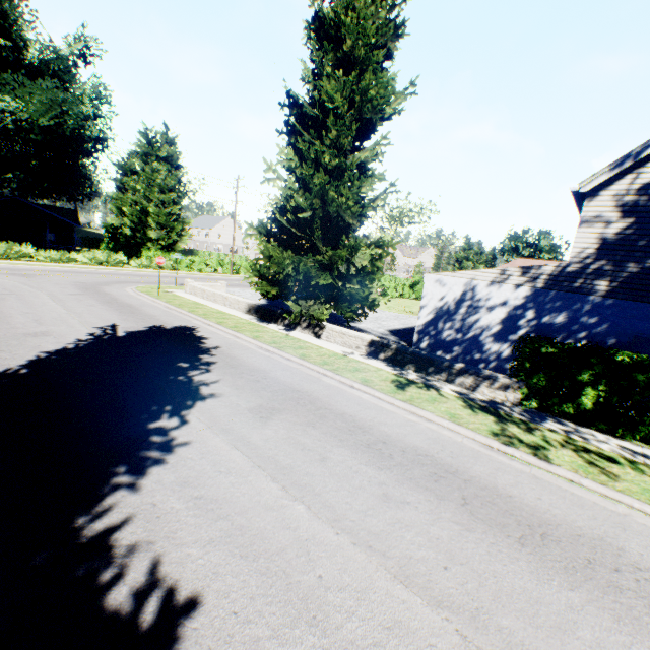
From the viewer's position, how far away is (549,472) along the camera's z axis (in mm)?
6418

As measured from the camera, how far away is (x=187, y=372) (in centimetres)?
892

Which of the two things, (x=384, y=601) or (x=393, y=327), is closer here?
(x=384, y=601)

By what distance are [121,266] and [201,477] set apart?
113 ft

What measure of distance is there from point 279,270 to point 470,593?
11.6m

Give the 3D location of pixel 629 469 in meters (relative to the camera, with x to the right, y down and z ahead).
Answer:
(6.28, 2.99, 6.71)

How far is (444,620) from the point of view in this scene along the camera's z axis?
3.38 meters

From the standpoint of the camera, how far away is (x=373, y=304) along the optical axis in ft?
45.5

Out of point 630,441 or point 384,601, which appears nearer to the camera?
point 384,601

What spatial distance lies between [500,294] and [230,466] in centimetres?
1171

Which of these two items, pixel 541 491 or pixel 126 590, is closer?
pixel 126 590

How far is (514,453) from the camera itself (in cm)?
682

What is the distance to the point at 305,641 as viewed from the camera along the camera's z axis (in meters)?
3.03

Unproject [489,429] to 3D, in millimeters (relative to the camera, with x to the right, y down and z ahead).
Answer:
(3888, 2467, 7703)

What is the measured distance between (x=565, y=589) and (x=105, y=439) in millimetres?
6984

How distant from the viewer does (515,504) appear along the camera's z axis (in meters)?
5.34

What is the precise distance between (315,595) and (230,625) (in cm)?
88

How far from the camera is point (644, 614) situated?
373 centimetres

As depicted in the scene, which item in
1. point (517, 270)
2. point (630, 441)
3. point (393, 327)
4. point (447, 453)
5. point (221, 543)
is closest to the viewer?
point (221, 543)

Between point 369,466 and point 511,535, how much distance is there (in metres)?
2.26

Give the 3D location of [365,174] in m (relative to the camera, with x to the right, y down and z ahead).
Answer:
(1.94, -7.29, 15.71)

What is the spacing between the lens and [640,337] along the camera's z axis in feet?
57.0

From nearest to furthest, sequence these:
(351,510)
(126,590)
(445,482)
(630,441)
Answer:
(126,590) < (351,510) < (445,482) < (630,441)
